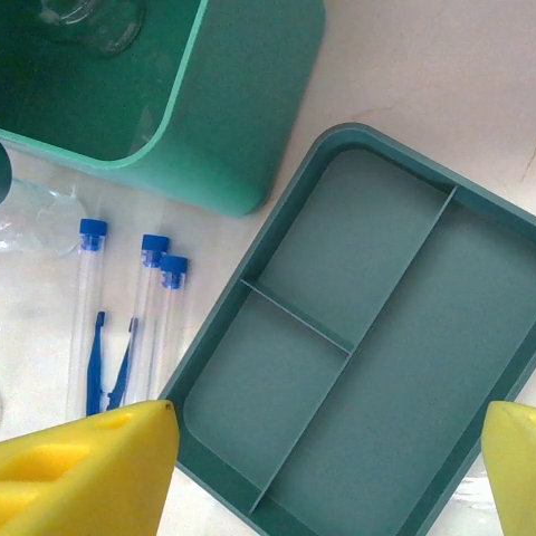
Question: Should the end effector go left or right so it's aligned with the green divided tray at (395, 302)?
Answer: right

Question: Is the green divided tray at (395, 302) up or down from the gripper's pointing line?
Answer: down

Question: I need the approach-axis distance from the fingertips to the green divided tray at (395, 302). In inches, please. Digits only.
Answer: 5.7

